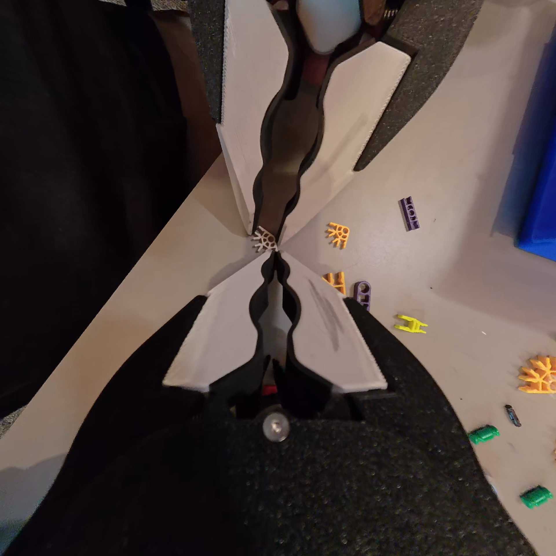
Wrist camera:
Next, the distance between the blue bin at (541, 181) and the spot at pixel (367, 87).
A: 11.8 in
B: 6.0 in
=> B
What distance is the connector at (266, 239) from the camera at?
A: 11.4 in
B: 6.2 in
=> B
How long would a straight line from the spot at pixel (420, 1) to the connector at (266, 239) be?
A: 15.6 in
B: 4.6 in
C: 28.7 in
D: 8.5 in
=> B
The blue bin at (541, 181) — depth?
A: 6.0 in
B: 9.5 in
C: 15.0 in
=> A
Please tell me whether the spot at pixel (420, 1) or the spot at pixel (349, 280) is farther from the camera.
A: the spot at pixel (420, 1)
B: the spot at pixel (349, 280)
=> B
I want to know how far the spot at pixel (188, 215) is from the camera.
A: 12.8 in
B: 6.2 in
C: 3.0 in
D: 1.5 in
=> B
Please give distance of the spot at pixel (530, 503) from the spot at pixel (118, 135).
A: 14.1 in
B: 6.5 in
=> A
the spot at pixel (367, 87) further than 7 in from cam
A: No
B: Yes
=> A
